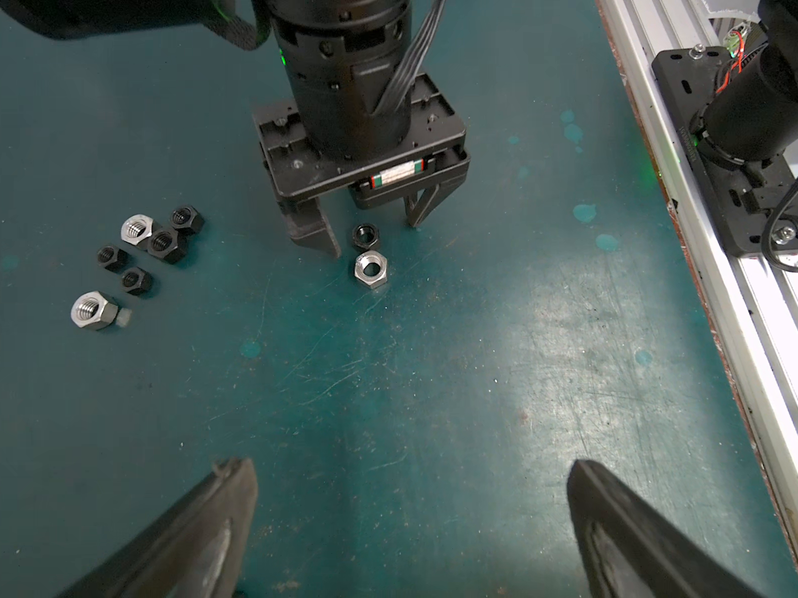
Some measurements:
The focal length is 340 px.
**Question:** If the silver nut located at <371, 268> and the metal rail located at <745, 331> are sorted by x with reverse=True, which ends up last, the silver nut located at <371, 268> or the metal rail located at <745, 331>?
**Answer:** the silver nut

**Question:** Reading the photo left to right like a line of English text, do you come to the metal rail located at <745, 331> after or before the photo's centre?
**Answer:** after

**Question:** Using screen coordinates where y increases downward, is the dy needed to move a cursor from the black nut located at <365, 235> to the metal rail located at <745, 331> positive or negative?
**Answer:** positive

